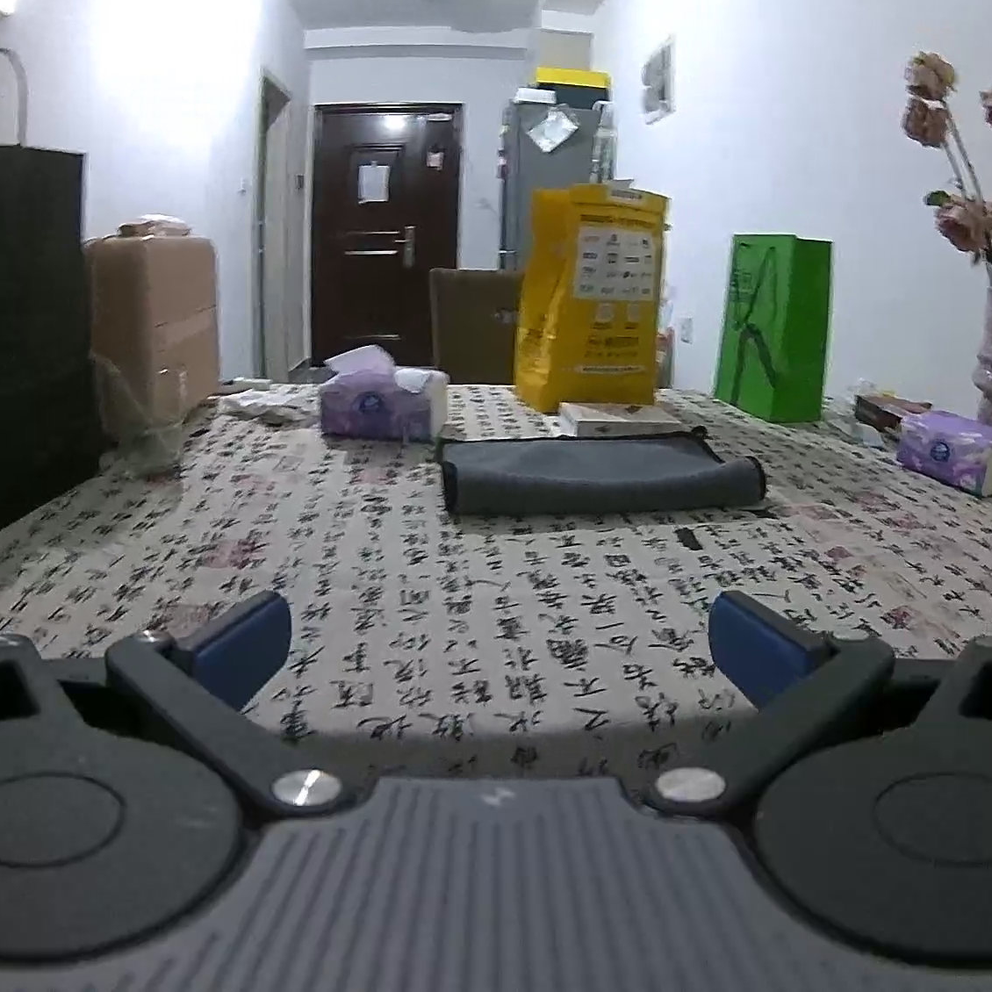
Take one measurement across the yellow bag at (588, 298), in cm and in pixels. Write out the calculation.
True size ≈ 18.7 cm
Endpoints: (521, 294), (657, 303)
Size in the image = sqrt((657 - 521)^2 + (303 - 294)^2) = 136 px
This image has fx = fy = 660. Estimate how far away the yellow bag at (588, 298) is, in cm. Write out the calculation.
Distance from the camera = focal length * true size / size in the image = 660 * 18.7 / 136 = 90.8 cm
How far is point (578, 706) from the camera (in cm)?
29.6
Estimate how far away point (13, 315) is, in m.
0.424
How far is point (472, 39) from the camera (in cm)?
425.2
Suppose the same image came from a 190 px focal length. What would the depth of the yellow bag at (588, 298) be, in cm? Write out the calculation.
Distance from the camera = focal length * true size / size in the image = 190 * 18.7 / 136 = 26.1 cm
